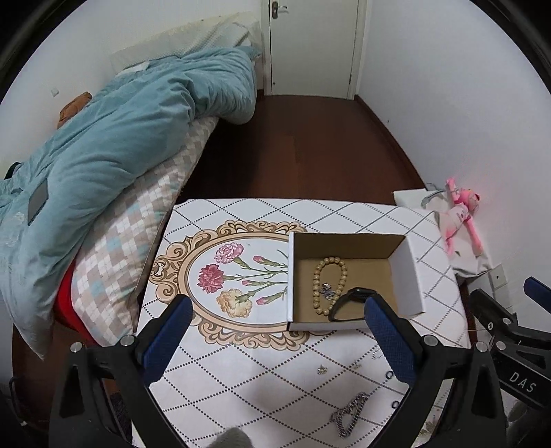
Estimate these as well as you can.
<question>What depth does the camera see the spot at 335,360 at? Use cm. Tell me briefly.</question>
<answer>The z-distance from the camera to the spot at 335,360 is 24.5 cm.</answer>
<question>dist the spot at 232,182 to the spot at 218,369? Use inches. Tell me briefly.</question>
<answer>Between the spot at 232,182 and the spot at 218,369, the distance is 37.9 in.</answer>
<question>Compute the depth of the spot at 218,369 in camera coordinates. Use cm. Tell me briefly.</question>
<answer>The camera sees the spot at 218,369 at a depth of 23.9 cm.</answer>
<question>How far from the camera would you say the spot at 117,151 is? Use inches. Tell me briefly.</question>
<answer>From the viewpoint of this photo, the spot at 117,151 is 12.0 in away.</answer>
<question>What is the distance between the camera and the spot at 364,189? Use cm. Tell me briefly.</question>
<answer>From the lens, the spot at 364,189 is about 104.0 cm away.</answer>
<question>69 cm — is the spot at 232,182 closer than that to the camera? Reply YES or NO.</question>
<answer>NO.</answer>
